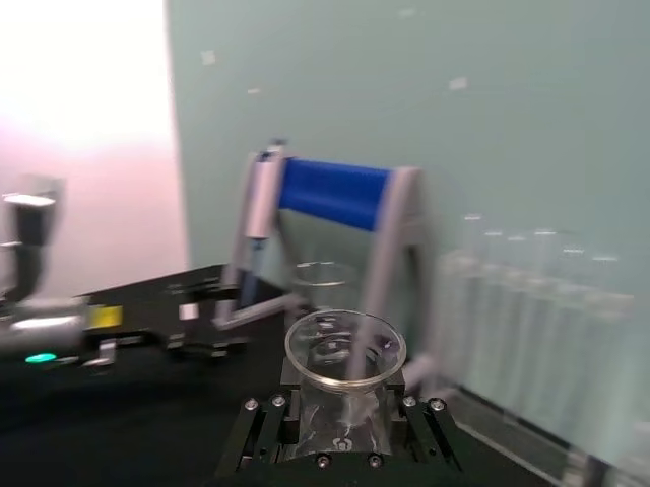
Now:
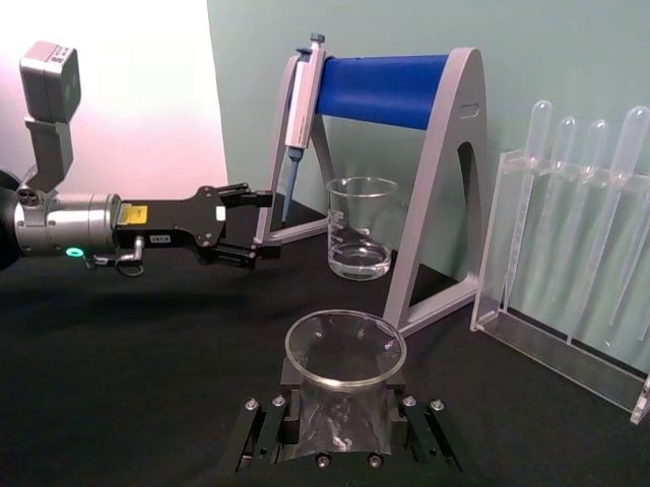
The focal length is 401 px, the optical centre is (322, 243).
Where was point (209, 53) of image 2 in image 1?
[171, 131]
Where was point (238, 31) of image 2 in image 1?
[200, 115]
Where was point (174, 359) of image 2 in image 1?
[138, 461]
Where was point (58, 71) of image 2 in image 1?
[42, 203]
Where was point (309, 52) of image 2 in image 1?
[268, 154]
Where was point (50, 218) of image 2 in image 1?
[19, 327]
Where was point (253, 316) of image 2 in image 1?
[217, 406]
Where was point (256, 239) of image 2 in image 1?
[216, 320]
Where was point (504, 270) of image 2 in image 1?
[451, 354]
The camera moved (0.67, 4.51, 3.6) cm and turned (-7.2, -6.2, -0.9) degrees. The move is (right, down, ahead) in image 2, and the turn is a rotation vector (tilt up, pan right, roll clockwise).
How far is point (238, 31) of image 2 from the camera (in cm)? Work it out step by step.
In image 1: (200, 115)
Lens distortion: small
Without the rotation = (200, 115) rotated by (7.2, 6.2, 0.9) degrees = (244, 60)
Parallax in y = 60 - 31 = 29 px
Pixels from centre = 60 - 243 = -183 px
Depth = (focal length * move down - pixels from centre * move ahead) / parallax = (401 * 4.51 - (-183) * 3.6) / 29 = (1808.51 - (-658.8)) / 29 = 2467.31 / 29 = 85.1 cm
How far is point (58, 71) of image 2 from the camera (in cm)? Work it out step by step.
In image 1: (42, 203)
Lens distortion: small
Without the rotation = (42, 203) rotated by (7.2, 6.2, 0.9) degrees = (98, 152)
Parallax in y = 152 - 71 = 81 px
Pixels from centre = 152 - 243 = -91 px
Depth = (focal length * move down - pixels from centre * move ahead) / parallax = (401 * 4.51 - (-91) * 3.6) / 81 = (1808.51 - (-327.6)) / 81 = 2136.11 / 81 = 26.4 cm
